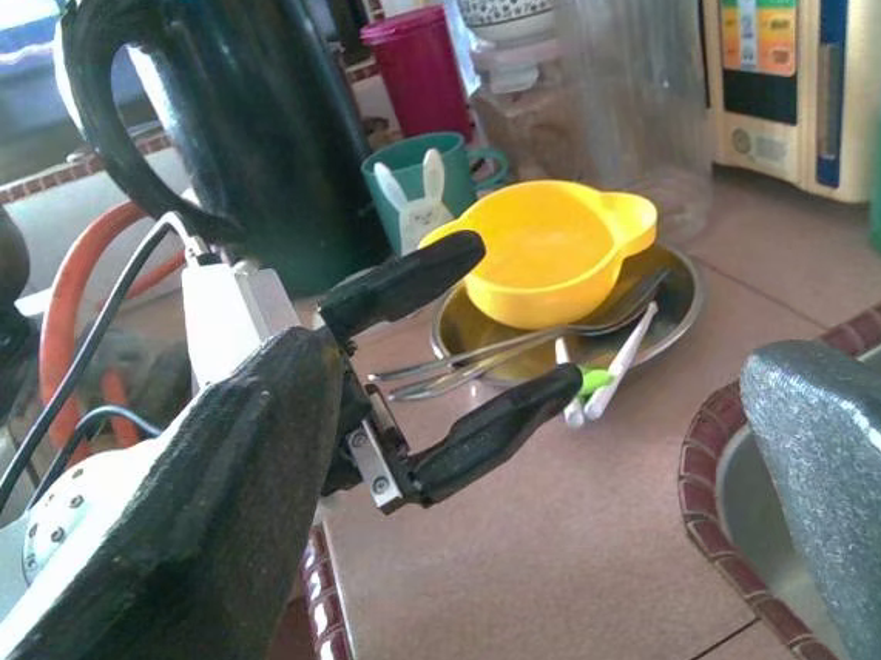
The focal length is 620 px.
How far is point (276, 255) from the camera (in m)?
0.511
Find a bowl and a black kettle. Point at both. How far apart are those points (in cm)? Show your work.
Bowl: pixel (560, 238), depth ≈ 41.4 cm
Black kettle: pixel (252, 99), depth ≈ 46.0 cm
Offset in the image plane ≈ 25.1 cm
Depth offset = 46.0 − 41.4 = 4.6 cm
Distance = √(offset in the image plane² + depth offset²) = √(25.1² + 4.6²) = 25.5 cm
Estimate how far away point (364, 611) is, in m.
0.267
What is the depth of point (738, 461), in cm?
30.4
